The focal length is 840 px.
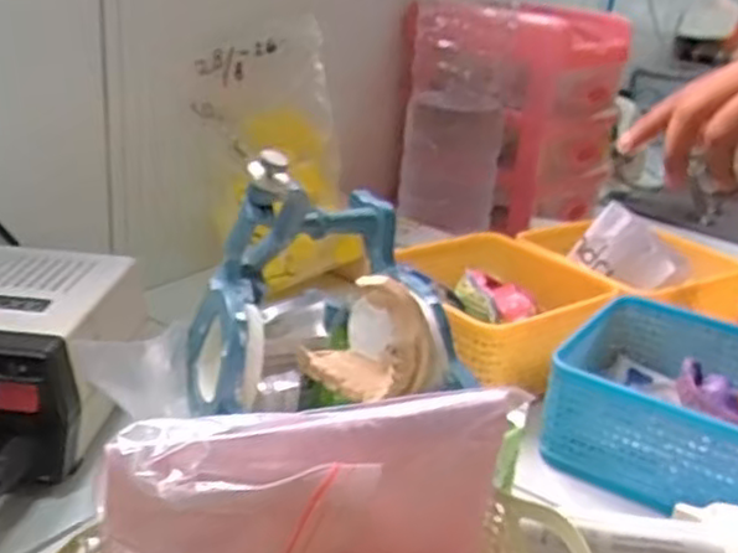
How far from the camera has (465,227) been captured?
30.38 inches

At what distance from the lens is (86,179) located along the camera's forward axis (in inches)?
23.05

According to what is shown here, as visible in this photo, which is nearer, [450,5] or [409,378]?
[409,378]

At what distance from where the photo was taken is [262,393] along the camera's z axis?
40.1 centimetres

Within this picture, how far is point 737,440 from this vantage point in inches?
16.36

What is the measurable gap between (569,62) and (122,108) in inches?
15.44

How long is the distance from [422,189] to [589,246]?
0.205m

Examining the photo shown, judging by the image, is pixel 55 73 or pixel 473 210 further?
pixel 473 210

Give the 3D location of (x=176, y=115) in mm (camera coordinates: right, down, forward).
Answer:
(-141, -118, 617)

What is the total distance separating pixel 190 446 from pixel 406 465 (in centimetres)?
8.0

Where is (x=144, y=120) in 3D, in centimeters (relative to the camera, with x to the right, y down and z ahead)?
(-15.9, -11.0, 59.7)

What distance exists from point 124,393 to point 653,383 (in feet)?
1.145

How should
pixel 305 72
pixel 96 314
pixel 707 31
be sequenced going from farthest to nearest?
pixel 707 31 > pixel 305 72 > pixel 96 314

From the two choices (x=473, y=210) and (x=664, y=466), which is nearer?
(x=664, y=466)

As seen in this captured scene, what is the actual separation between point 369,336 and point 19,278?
195mm

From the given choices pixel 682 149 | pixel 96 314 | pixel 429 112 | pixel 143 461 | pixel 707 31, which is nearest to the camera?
pixel 143 461

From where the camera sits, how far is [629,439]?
17.73 inches

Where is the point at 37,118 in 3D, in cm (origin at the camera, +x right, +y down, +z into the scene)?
(-21.9, -10.4, 55.6)

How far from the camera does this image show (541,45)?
74.6cm

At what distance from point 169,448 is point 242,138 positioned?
413mm

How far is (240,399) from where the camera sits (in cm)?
34.8

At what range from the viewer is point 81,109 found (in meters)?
0.569

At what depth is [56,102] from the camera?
559 millimetres
